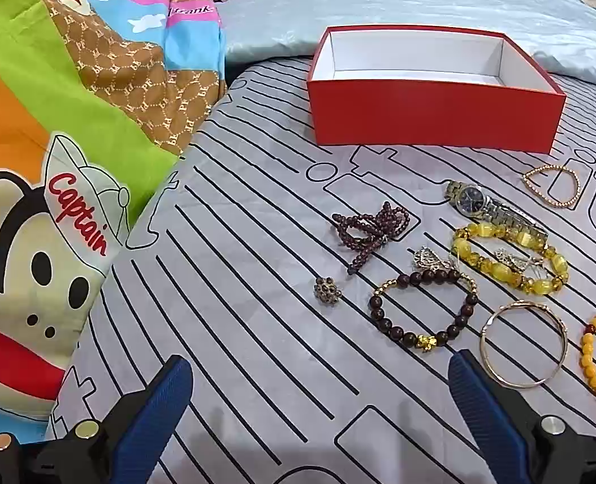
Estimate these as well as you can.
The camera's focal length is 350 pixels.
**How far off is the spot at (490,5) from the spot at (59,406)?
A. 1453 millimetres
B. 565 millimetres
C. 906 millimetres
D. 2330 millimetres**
C

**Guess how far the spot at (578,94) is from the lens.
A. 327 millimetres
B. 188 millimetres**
A

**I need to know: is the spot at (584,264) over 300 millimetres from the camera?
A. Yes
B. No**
B

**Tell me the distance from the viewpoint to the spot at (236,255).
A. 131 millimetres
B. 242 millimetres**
B

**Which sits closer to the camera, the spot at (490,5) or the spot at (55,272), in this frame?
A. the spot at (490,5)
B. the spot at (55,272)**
B

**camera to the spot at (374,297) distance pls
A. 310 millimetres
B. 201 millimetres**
B

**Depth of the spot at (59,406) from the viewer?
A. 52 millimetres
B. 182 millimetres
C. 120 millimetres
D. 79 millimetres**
B

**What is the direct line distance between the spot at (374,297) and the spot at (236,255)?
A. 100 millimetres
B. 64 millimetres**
A

